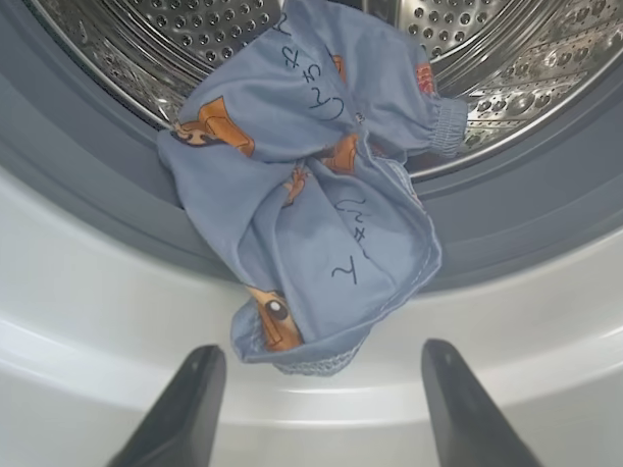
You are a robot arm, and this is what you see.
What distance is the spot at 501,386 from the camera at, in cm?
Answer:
~26.4 centimeters
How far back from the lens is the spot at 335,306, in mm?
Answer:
~187 millimeters
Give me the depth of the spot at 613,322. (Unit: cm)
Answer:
~24.6 centimeters
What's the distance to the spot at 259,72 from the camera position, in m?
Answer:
~0.247 meters
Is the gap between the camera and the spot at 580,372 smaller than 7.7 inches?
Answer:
Nope
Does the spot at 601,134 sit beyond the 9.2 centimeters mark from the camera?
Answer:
Yep
